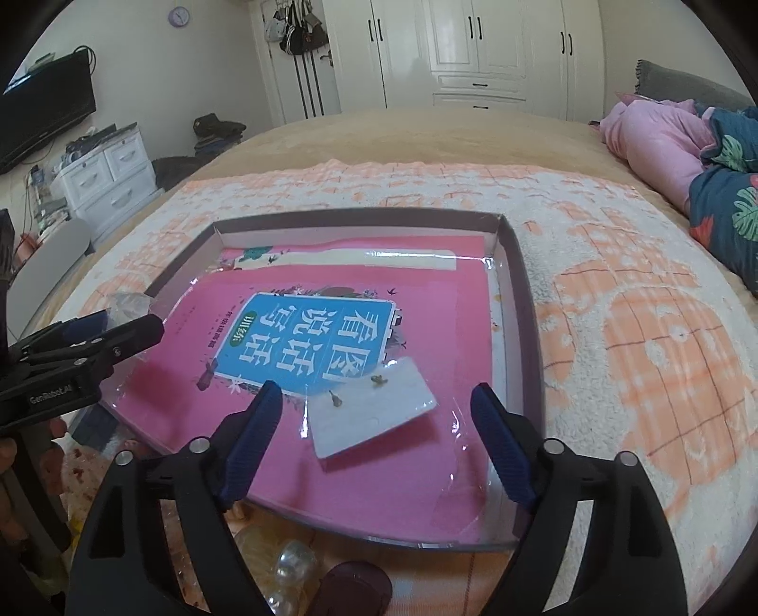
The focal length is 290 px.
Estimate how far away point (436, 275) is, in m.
0.22
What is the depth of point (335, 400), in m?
0.14
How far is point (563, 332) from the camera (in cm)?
16.6
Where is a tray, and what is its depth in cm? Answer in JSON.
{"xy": [517, 266], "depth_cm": 17.4}
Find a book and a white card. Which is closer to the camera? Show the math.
Book: at (303, 341), depth ≈ 18.7 cm
White card: at (374, 415), depth ≈ 13.6 cm
Compare the depths: 13.6 < 18.7
Answer: white card
